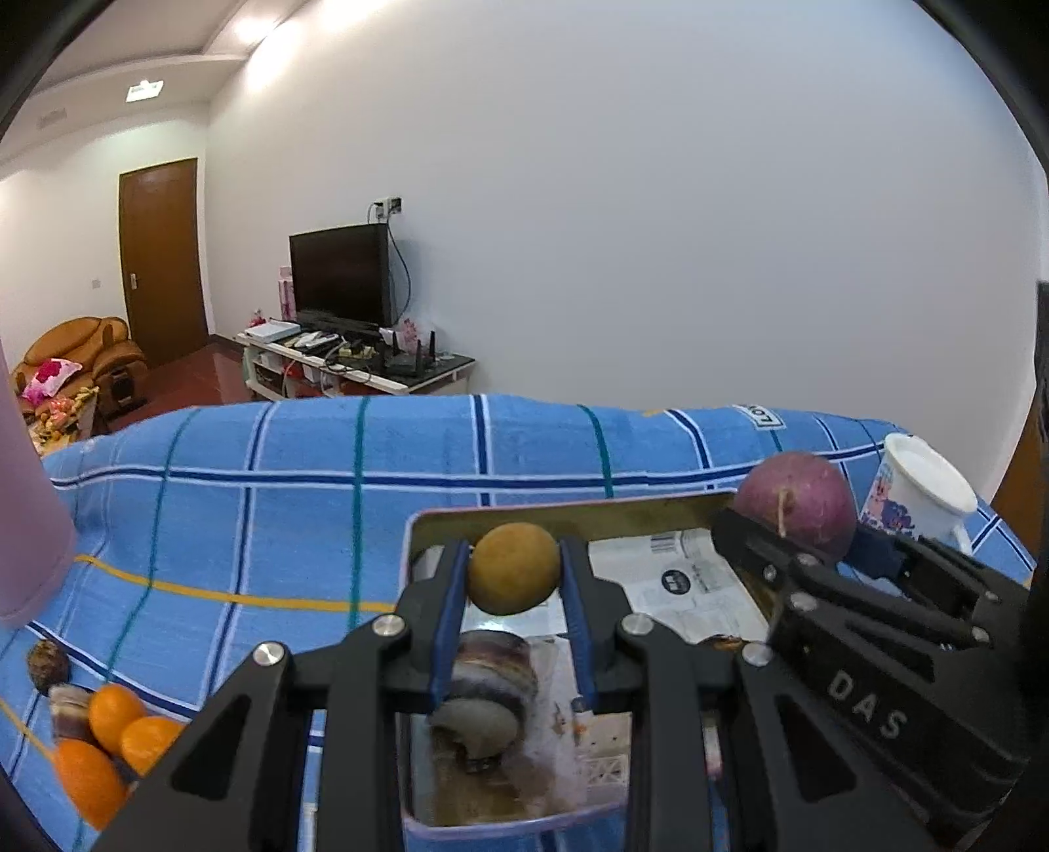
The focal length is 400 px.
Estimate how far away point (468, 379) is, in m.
1.573
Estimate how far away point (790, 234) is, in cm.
78.2
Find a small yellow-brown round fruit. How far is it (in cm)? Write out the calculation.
Location: (515, 569)
Edge pixels: (514, 522), (514, 614)
Size in pixels = 614 - 522 = 92 px
Actual size ~ 2.6 cm
Depth = focal length * actual size / size in pixels = 400 * 2.6 / 92 = 11.3 cm
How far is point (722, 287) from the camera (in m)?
0.965
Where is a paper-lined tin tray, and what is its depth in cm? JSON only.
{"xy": [564, 518], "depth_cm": 21.7}
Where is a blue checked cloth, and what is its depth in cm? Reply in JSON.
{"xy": [263, 499], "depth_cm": 21.9}
